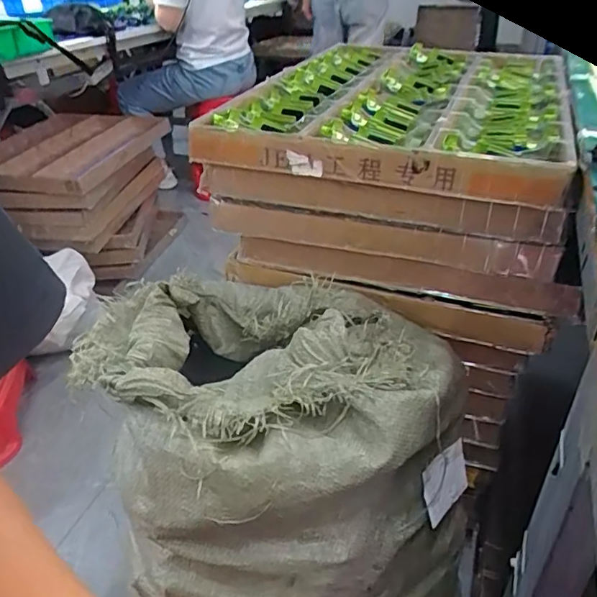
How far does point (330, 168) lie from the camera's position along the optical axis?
2.047 feet

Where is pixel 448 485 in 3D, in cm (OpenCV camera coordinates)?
(16.6, 20.6, 59.0)

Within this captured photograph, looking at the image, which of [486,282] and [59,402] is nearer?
[486,282]

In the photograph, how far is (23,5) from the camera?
7.430ft

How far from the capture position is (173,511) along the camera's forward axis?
0.51 metres

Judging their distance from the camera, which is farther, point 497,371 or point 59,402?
point 59,402

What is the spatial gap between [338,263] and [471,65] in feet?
1.61

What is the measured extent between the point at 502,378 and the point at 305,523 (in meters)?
0.36

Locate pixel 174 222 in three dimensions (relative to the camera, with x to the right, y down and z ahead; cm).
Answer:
(-48.4, -29.6, 208.2)

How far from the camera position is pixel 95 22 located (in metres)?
1.75

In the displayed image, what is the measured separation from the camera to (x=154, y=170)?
72.03 inches

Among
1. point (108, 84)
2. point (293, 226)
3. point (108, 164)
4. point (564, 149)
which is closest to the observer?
point (564, 149)

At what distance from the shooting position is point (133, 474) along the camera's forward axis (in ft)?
1.82

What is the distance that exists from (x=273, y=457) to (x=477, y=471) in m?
0.50

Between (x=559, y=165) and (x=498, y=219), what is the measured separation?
85 millimetres

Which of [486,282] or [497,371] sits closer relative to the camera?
[486,282]

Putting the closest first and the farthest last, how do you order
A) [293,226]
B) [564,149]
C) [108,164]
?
[564,149] < [293,226] < [108,164]

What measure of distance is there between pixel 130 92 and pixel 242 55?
60.7cm

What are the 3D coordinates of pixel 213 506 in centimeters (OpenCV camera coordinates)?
(-7.7, 18.9, 48.5)

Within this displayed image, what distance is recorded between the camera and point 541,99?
2.736 ft

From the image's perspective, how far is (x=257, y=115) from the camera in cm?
74.2

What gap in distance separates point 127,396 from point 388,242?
0.36 metres

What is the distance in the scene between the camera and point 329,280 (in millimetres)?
741
